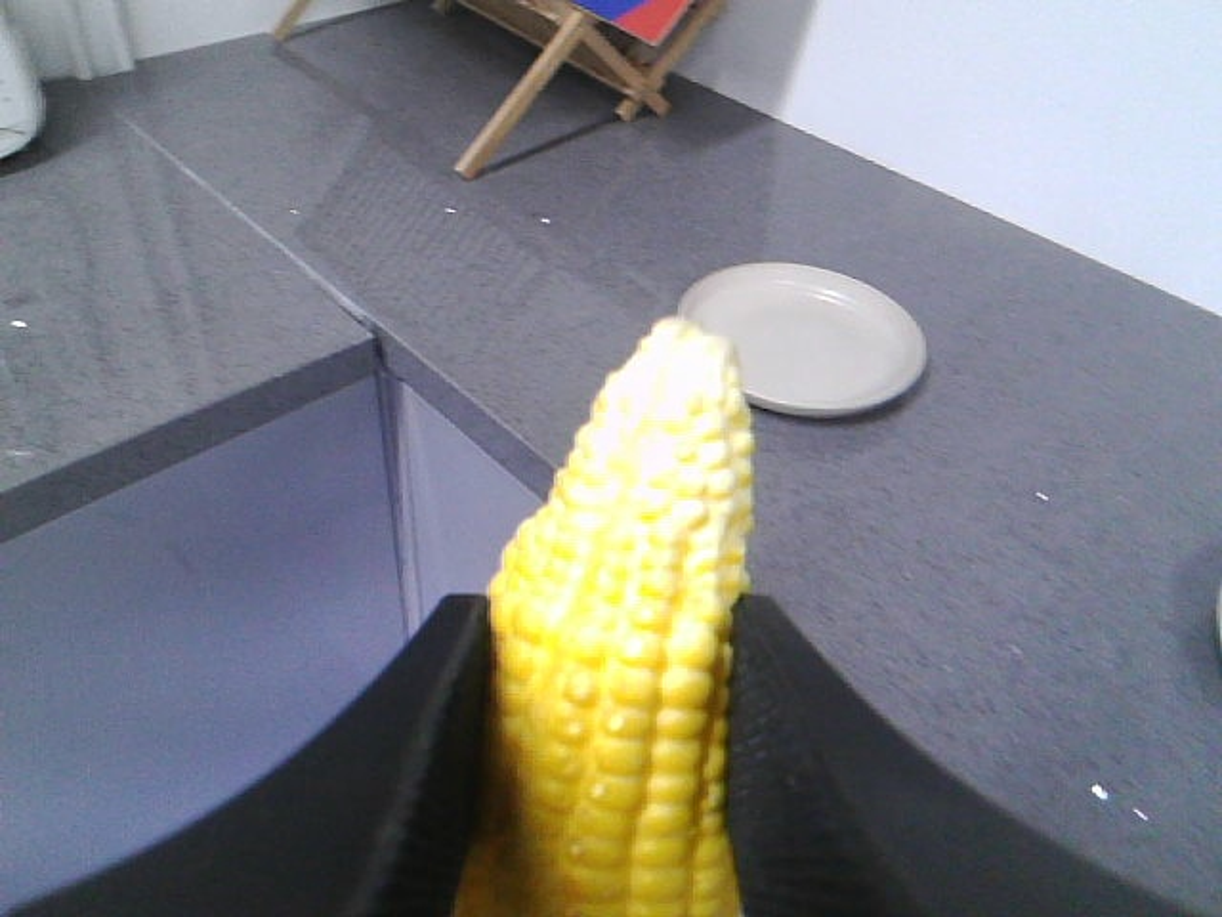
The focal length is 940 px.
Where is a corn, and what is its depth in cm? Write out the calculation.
Location: (640, 497)
Edge pixels: (490, 614), (732, 622)
Size in the image = √((732 − 490)² + (622 − 614)²) = 242 px
Actual size ≈ 2.8 cm
Depth = focal length × actual size / size in the image = 940 × 2.8 / 242 = 10.9 cm
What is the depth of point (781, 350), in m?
0.787
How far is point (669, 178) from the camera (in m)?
1.020
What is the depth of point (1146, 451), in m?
0.727
